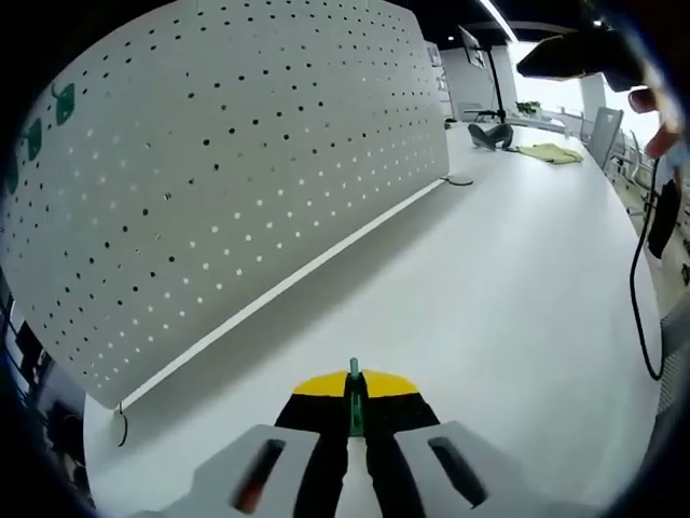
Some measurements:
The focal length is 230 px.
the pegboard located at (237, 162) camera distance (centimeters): 17.5
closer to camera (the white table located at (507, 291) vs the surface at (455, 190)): white table located at (507, 291)
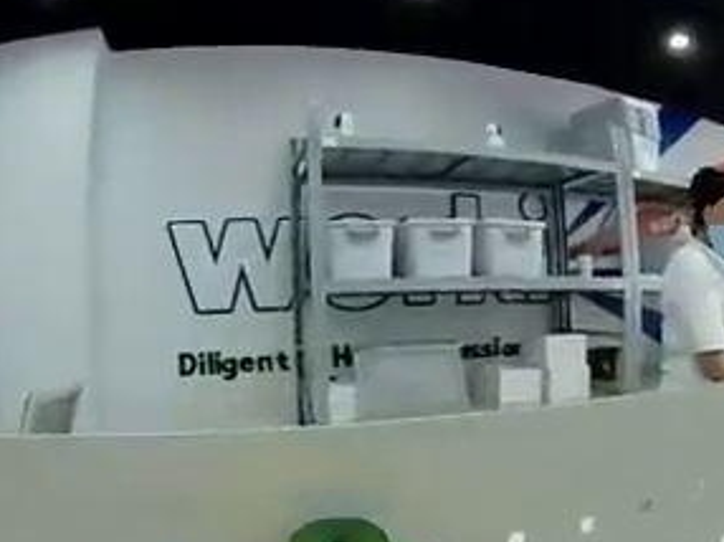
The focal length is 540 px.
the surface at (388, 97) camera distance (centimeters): 279.7
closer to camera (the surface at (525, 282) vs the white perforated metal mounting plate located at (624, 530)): white perforated metal mounting plate located at (624, 530)
